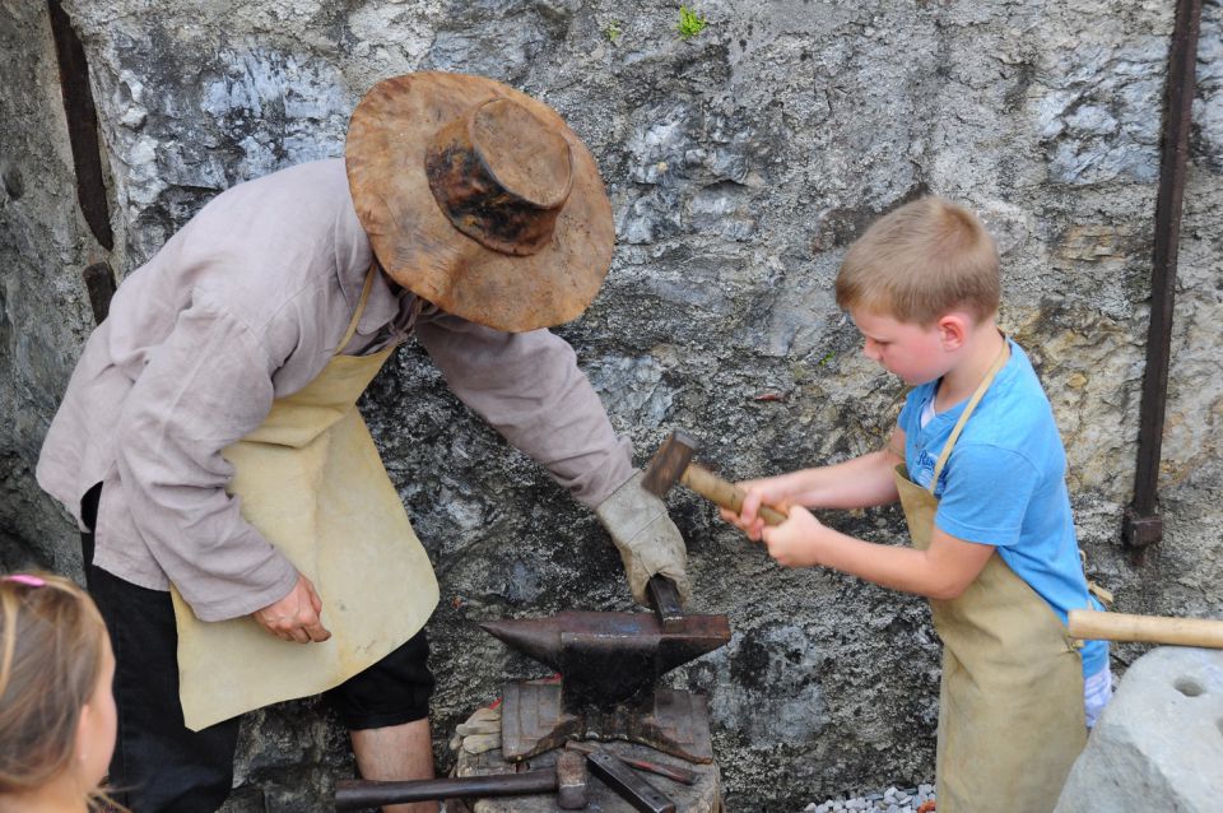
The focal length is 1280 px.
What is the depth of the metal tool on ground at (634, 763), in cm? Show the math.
Endpoints: (566, 743), (697, 779)
Real span ≈ 26.6 cm
Span in pixels = √((697 − 566)² + (779 − 743)²) = 136 px
Depth = focal length × real span ÷ span in pixels = 1280 × 26.6 ÷ 136 = 250.4 cm
